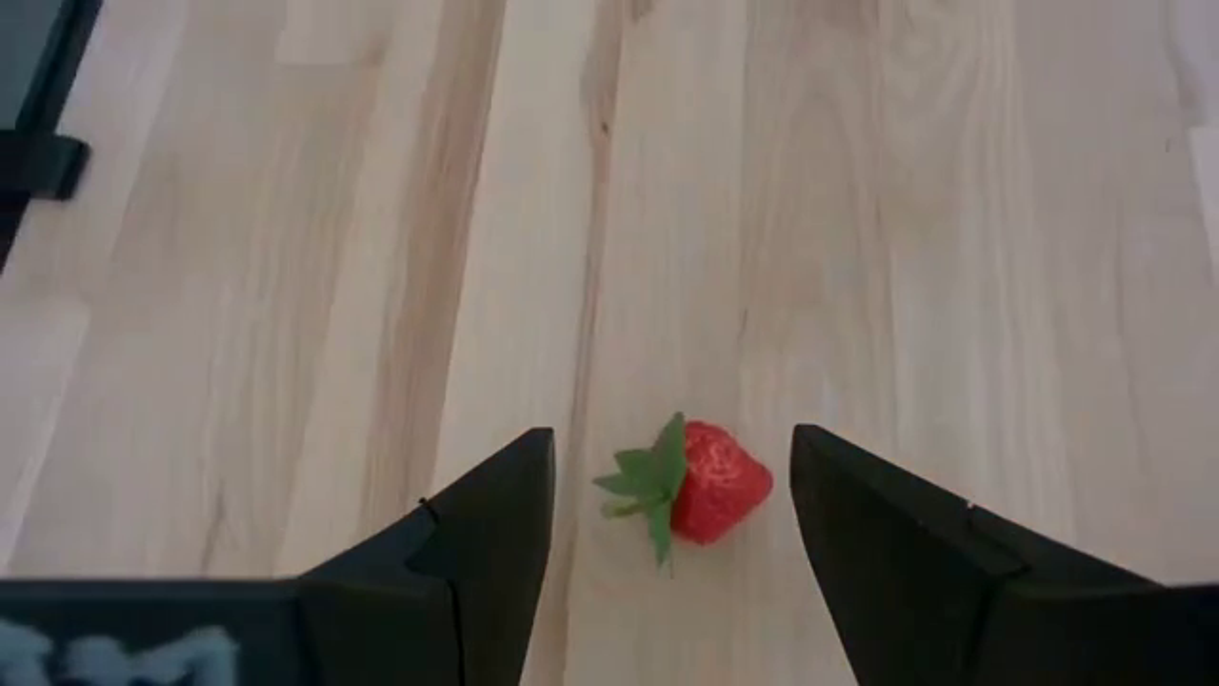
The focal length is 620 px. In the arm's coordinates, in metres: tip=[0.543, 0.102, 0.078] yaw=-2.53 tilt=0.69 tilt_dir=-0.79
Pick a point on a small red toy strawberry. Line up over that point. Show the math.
Small red toy strawberry: at (692, 479)
Where the gripper would land: (681, 481)
Gap right in the image ≈ 0.003 m
Gap up in the image ≈ 0.000 m
Image right, in the arm's axes = (cos(yaw), sin(yaw)) = (cos(-2.53), sin(-2.53)) = (-0.819, -0.574)
Image up, in the arm's axes = (-sin(yaw), cos(yaw)) = (0.574, -0.819)
Move = gap right × image right + gap up × image up = 0.003 × (-0.819, -0.574) + 0.000 × (0.574, -0.819) = (-0.002, -0.002) m
Goal = tip + move = (0.543, 0.102) + (-0.002, -0.002) = (0.541, 0.100) m
Distance to move = √((-0.002)² + (-0.002)²) = 0.003 m
Lined up already (within 0.02 m)? 0.003 < 0.02, so yes
